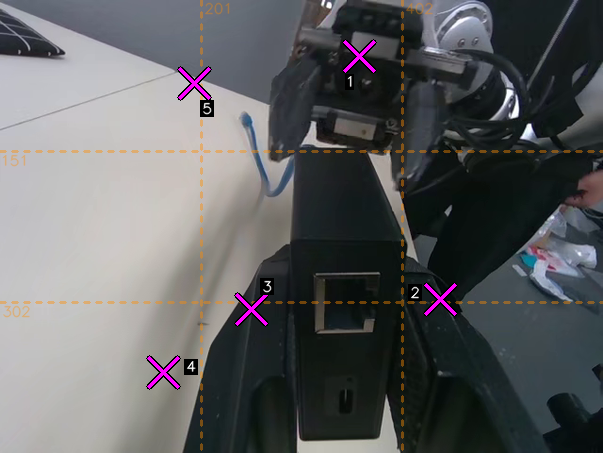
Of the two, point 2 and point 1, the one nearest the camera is point 2.
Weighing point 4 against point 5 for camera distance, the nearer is point 4.
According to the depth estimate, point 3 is 3 in from the camera.
